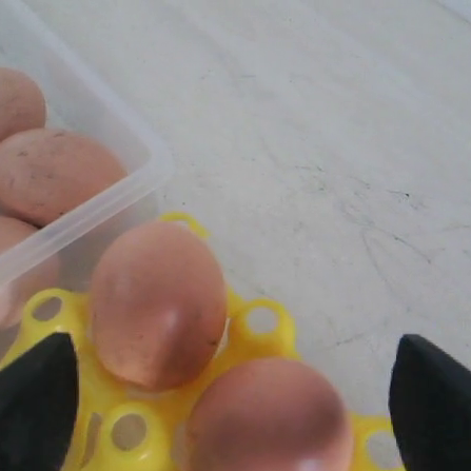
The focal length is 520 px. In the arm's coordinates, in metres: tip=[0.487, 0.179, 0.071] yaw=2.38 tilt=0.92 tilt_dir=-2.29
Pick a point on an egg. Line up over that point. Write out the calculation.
Egg: pixel (269, 432)
Spot straight below the gripper: (239, 380)
Error right in the picture ≈ 0.007 m
Error up in the picture ≈ -0.012 m
Picture right, in the arm's axes = (cos(yaw), sin(yaw)) = (cos(2.38), sin(2.38)) = (-0.724, 0.690)
Picture up, in the arm's axes = (-sin(yaw), cos(yaw)) = (-0.690, -0.724)
Move = error right * picture right + error up * picture up = 0.007 * (-0.724, 0.690) + (-0.012) * (-0.690, -0.724) = (0.003, 0.014) m
Goal = tip + move = (0.487, 0.179) + (0.003, 0.014) = (0.490, 0.193) m
Length of the move = sqrt(0.003^2 + 0.014^2) = 0.014 m
Already lined up (within 0.02 m)? 0.014 < 0.02, so yes
